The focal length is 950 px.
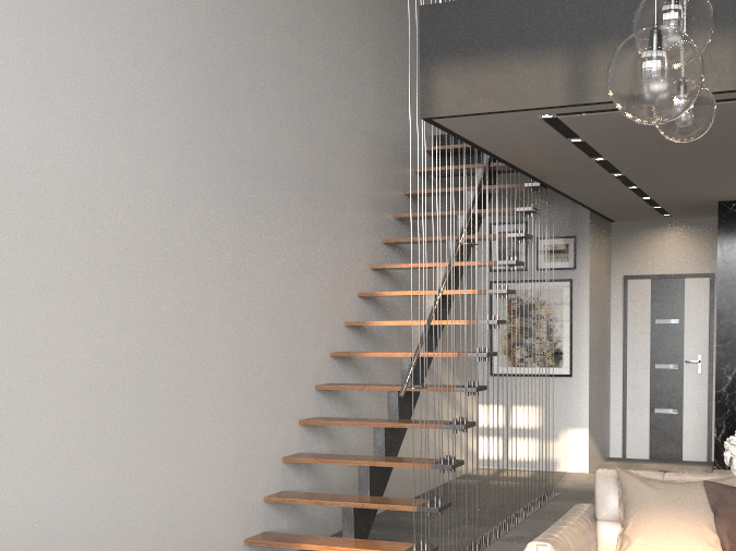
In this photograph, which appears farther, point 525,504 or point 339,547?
point 525,504

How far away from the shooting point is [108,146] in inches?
190

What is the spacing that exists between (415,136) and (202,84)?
3231 mm

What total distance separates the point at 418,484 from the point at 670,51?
6.48m

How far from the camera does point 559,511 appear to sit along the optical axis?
7475 mm

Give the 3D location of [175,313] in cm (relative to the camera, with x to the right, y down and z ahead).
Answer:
(-103, 21, 524)

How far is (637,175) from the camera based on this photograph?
24.1 feet

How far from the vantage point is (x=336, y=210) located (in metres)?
7.06

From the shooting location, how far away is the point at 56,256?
176 inches

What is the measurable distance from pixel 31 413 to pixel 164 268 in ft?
3.91

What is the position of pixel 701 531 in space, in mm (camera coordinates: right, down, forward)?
(1434, 1096, 3916)

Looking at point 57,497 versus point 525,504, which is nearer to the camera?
point 57,497

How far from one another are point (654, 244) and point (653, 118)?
331 inches

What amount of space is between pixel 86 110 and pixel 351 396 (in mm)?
3202

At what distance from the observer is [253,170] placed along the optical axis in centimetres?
605

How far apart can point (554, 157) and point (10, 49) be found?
3573 mm

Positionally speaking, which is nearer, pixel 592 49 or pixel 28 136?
pixel 28 136

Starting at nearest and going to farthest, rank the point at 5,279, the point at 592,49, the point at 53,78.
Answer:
the point at 5,279, the point at 53,78, the point at 592,49

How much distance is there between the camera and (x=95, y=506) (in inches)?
180

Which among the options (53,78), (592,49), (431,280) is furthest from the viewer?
(431,280)

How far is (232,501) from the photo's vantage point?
5644mm

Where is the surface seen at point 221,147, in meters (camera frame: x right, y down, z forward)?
(-0.84, -0.72, 5.74)

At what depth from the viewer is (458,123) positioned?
550 centimetres
